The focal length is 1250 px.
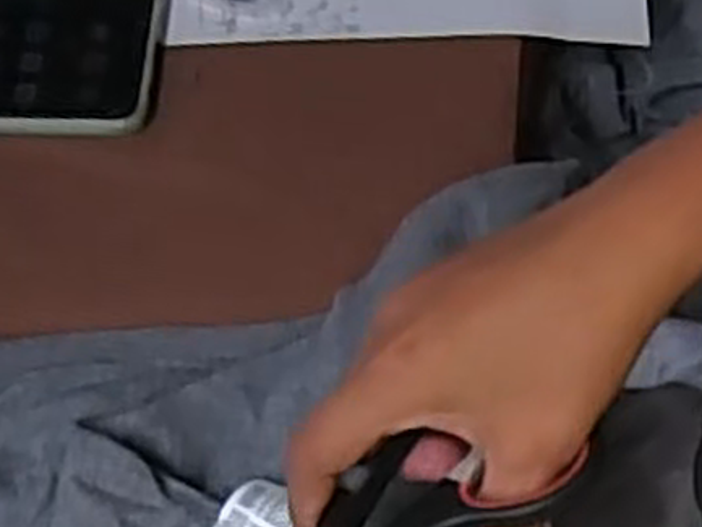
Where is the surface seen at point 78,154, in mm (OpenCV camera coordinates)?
(-114, -45, 535)

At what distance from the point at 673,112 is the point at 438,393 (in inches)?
11.80

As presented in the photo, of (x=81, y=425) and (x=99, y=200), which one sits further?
(x=99, y=200)

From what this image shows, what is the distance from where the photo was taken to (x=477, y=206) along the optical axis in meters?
0.479

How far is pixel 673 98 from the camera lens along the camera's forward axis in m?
0.601

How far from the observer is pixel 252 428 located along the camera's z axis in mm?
471

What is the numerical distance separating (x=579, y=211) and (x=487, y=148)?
0.539 ft

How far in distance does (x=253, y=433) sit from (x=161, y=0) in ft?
0.684

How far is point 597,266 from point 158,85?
255mm

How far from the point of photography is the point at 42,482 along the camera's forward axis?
47.1 centimetres

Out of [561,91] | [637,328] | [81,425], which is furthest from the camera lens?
[561,91]

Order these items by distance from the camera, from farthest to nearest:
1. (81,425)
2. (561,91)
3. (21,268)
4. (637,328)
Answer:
1. (561,91)
2. (21,268)
3. (81,425)
4. (637,328)

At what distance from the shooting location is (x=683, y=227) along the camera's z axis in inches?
13.77

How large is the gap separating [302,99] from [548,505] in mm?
237

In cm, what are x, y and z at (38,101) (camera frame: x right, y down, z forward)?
(-13.4, -6.9, 54.7)

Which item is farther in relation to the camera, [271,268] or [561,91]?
[561,91]

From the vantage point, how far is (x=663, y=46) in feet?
2.002

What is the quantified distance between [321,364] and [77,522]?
0.105 meters

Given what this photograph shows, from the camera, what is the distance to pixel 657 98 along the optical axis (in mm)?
603

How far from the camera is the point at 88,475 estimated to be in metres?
0.456

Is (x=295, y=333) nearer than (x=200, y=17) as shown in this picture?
Yes

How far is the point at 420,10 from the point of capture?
1.810 ft

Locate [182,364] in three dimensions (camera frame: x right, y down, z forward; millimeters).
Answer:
(-66, 40, 493)
